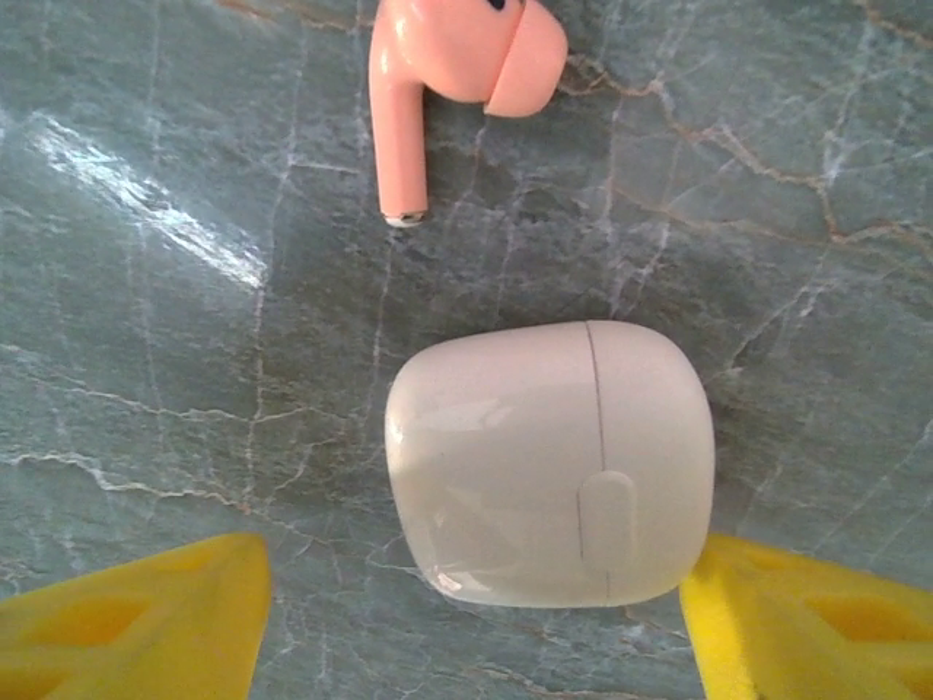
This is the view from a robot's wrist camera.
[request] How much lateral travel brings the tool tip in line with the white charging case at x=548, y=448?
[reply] Roughly 0.4 inches to the right.
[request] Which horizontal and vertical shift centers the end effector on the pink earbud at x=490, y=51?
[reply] 0.1 inches to the right and 2.9 inches up in the gripper frame.
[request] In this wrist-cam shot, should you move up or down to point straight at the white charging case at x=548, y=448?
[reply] It has to go up to point at the white charging case at x=548, y=448.
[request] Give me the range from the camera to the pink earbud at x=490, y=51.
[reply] Approximately 2.4 inches.
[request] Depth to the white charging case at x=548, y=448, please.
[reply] Maybe 2.9 inches.
